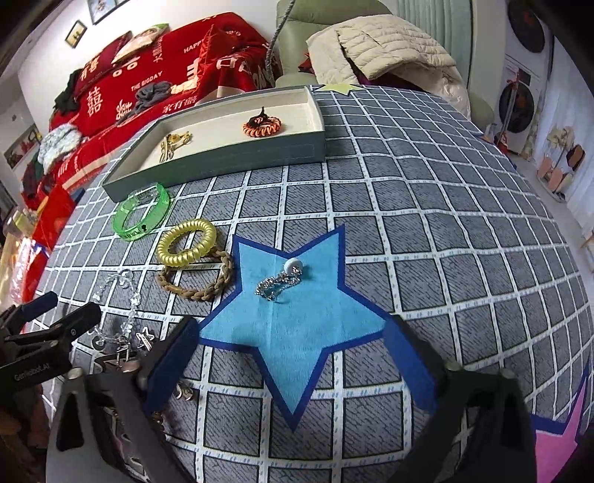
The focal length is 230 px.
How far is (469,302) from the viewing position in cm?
12.1

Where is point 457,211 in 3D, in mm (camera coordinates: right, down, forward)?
(154, -39, 168)

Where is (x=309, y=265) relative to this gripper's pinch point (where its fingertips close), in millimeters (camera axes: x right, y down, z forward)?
(12, -28, 27)

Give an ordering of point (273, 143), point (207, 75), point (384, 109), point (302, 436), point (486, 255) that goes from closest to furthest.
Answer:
point (302, 436)
point (486, 255)
point (273, 143)
point (384, 109)
point (207, 75)

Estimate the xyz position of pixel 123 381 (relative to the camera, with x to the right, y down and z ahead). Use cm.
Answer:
(-5.5, 4.2, 5.1)

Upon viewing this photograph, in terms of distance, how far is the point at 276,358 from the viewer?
123 mm

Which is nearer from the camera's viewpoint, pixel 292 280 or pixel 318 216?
pixel 292 280

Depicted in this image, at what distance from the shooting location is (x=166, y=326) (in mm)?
141

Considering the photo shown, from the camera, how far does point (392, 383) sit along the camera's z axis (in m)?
0.105

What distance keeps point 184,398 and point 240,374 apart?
0.141 feet

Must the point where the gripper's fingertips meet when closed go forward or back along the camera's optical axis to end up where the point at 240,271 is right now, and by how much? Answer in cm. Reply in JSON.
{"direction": "forward", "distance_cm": 3.1}

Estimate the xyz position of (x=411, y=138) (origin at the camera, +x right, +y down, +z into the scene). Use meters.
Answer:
(0.160, -0.153, 0.244)

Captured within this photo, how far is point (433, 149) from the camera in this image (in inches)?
8.93

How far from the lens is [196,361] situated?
0.125 m

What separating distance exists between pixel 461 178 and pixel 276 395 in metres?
0.271

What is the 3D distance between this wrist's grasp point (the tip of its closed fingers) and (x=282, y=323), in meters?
0.010

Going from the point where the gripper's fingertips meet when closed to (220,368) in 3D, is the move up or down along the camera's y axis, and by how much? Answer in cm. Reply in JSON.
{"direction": "down", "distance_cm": 3.3}

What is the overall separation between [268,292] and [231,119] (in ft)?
1.063

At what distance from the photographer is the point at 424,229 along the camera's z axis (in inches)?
6.32

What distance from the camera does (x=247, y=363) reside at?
0.403 ft

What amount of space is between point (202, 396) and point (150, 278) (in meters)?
0.107

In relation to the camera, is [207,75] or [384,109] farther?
[207,75]

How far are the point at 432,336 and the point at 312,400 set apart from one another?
3.23 inches

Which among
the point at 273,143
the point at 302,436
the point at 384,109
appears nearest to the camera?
the point at 302,436

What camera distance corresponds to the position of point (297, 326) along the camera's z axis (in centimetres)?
13.3

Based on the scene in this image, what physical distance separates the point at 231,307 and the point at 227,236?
6.2 cm

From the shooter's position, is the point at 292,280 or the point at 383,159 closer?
the point at 292,280
